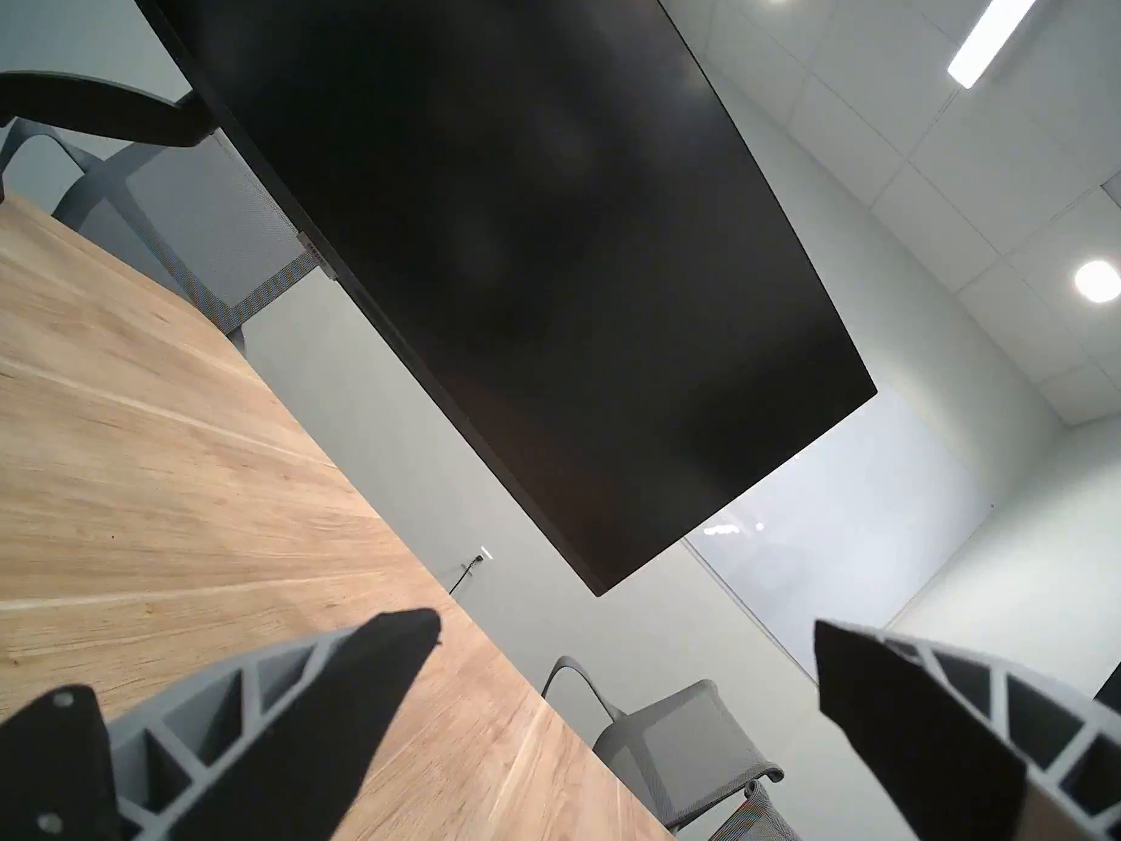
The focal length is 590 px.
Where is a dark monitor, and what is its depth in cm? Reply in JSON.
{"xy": [444, 64], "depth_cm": 35.3}
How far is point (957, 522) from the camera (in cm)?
264.6
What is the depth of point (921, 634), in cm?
228.8
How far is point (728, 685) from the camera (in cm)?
256.1
